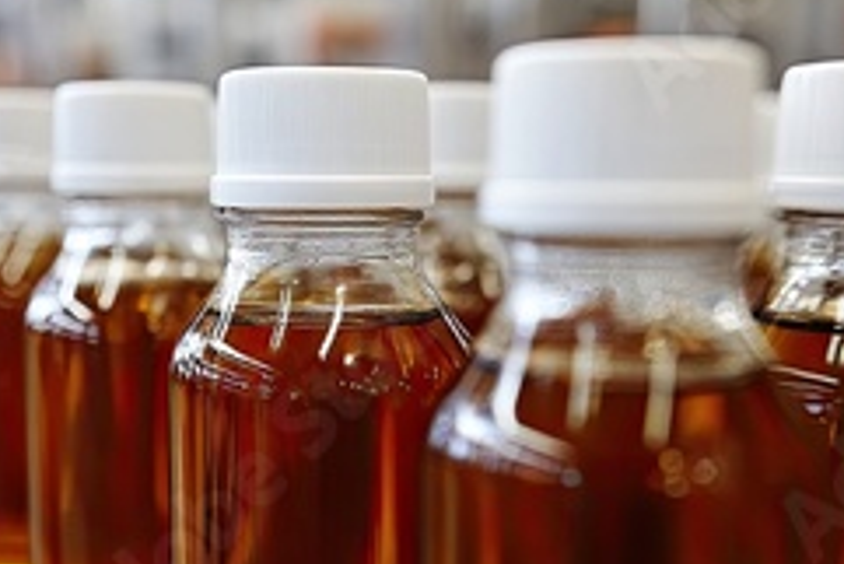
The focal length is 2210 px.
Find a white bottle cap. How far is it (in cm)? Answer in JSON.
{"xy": [625, 138], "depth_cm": 29.2}
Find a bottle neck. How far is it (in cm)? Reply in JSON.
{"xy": [632, 306], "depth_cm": 30.3}
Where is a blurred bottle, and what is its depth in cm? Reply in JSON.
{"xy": [309, 464], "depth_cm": 34.5}
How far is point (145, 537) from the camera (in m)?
0.411
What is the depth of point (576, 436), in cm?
29.6
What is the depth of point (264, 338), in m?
0.350
